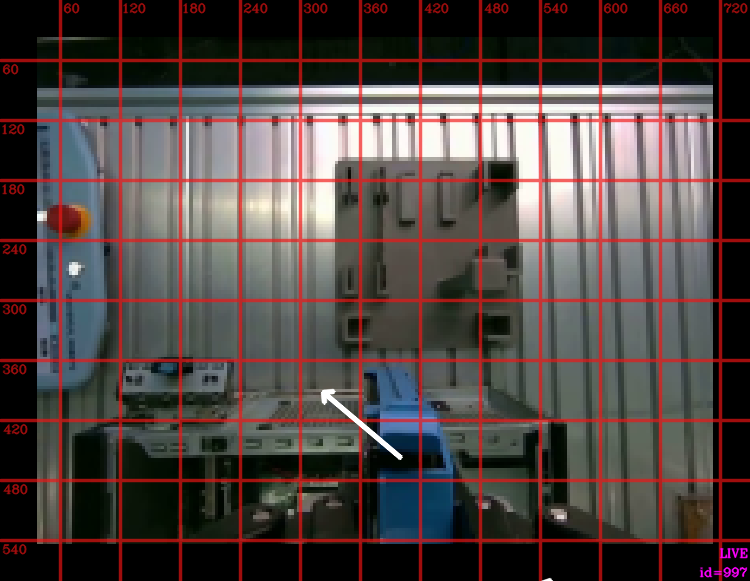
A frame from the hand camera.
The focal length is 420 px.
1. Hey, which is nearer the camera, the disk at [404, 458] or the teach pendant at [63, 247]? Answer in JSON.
{"value": "disk"}
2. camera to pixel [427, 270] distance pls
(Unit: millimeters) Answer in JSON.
{"value_mm": 477}
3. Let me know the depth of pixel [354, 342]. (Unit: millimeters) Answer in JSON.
{"value_mm": 476}
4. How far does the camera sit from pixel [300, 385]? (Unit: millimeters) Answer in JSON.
{"value_mm": 472}
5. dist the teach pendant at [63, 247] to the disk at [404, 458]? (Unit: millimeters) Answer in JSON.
{"value_mm": 462}
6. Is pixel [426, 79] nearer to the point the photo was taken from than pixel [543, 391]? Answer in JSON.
{"value": false}
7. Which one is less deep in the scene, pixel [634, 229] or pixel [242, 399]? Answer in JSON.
{"value": "pixel [242, 399]"}
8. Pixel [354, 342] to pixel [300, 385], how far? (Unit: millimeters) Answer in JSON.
{"value_mm": 77}
